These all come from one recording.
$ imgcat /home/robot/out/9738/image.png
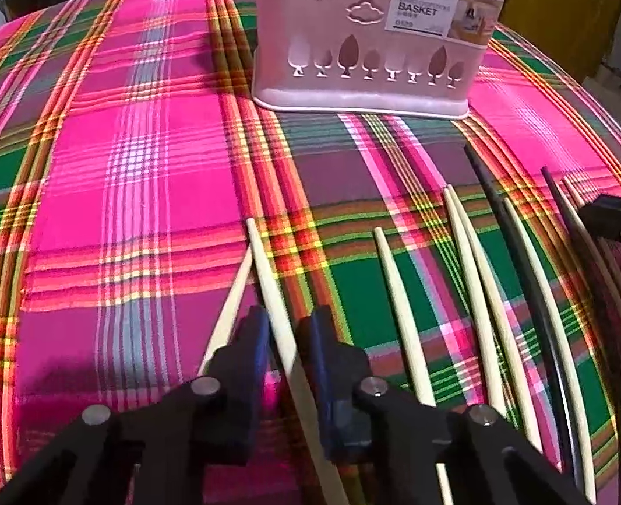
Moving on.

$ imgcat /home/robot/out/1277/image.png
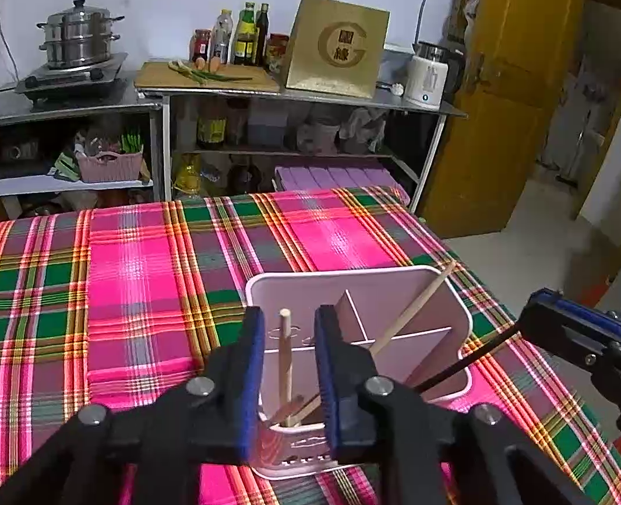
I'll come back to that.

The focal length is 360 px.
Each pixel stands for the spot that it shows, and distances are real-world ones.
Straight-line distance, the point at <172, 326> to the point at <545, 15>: 188.3 centimetres.
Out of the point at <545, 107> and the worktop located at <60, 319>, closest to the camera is the worktop located at <60, 319>.
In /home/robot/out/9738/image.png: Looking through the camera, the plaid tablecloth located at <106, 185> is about 15.6 centimetres away.
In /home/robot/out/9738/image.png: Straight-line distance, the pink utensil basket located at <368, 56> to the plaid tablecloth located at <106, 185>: 15.7 centimetres.
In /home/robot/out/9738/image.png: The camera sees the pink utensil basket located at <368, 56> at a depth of 17.7 centimetres.
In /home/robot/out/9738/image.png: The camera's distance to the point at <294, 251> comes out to 14.7 centimetres.
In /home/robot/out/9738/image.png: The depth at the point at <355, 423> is 7.2 centimetres.
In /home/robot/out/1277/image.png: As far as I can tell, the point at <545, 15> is 112.6 centimetres from the camera.
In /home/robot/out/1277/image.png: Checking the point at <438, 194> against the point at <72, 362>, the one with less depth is the point at <72, 362>.
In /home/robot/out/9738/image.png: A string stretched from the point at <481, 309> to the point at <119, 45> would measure 32.8 centimetres.
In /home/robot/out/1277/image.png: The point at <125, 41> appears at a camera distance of 107.1 centimetres.
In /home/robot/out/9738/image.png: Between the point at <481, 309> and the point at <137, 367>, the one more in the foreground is the point at <137, 367>.
